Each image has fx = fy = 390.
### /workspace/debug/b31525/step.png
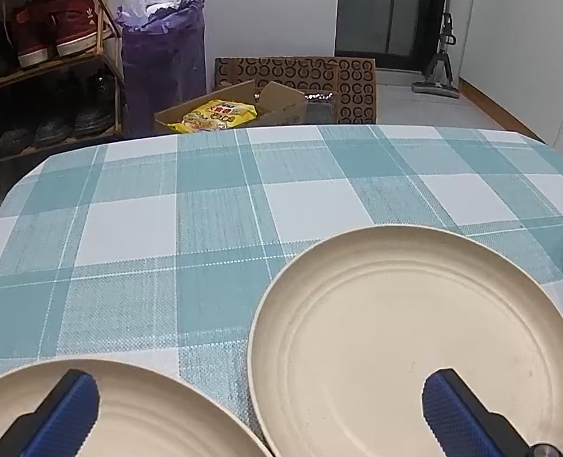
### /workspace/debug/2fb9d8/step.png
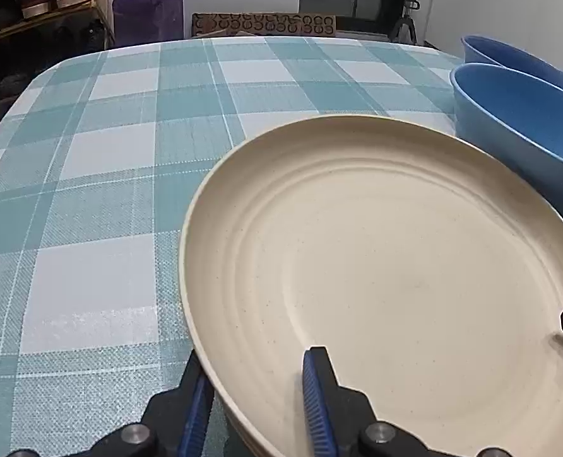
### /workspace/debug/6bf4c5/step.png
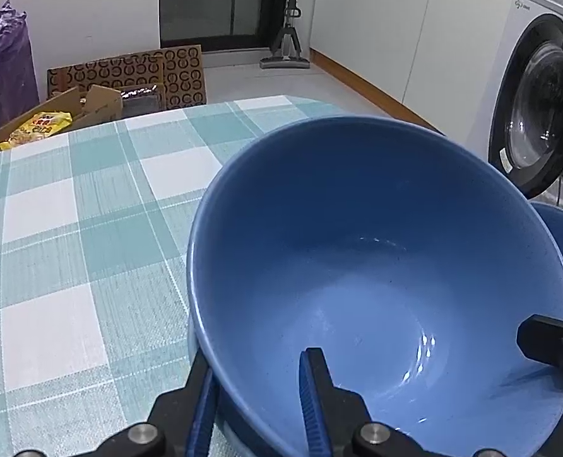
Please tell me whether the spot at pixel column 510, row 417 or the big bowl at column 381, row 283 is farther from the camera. big bowl at column 381, row 283
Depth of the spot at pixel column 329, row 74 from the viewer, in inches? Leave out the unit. 77.1
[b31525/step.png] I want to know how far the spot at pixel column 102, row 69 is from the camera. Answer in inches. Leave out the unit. 35.9
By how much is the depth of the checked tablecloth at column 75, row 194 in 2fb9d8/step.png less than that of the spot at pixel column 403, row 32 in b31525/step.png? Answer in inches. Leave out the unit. 58.1
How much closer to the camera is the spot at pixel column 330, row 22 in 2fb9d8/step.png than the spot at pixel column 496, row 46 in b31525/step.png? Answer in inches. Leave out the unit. 11.3
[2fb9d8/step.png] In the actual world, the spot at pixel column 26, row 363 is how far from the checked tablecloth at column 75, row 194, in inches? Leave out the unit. 5.2
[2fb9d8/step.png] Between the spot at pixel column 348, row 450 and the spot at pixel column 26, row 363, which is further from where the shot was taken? spot at pixel column 26, row 363
